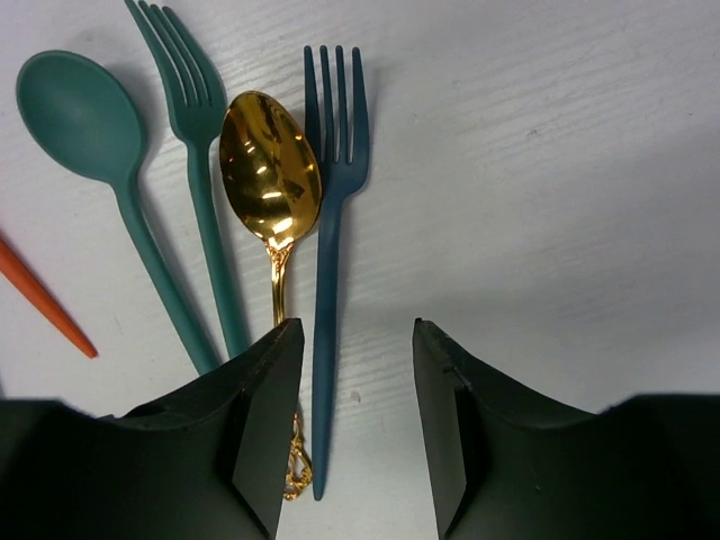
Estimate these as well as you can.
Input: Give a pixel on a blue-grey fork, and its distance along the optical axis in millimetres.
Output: <332, 203>, 153 millimetres
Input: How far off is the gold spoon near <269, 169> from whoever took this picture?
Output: 137 millimetres
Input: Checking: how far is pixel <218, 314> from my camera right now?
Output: 172 millimetres
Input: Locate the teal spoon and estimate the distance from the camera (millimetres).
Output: <84, 113>, 149 millimetres
